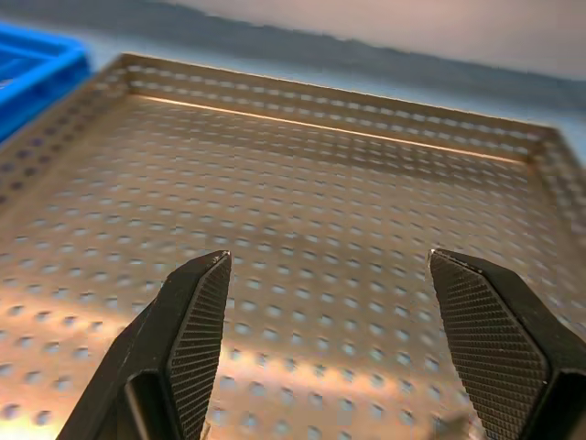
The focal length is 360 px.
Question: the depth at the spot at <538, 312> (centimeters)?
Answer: 7 cm

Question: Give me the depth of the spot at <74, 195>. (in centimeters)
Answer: 28 cm

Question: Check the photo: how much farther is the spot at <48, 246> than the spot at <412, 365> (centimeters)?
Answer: 3 cm

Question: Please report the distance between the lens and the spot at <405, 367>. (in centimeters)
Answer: 21 cm

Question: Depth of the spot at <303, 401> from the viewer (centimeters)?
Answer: 19 cm

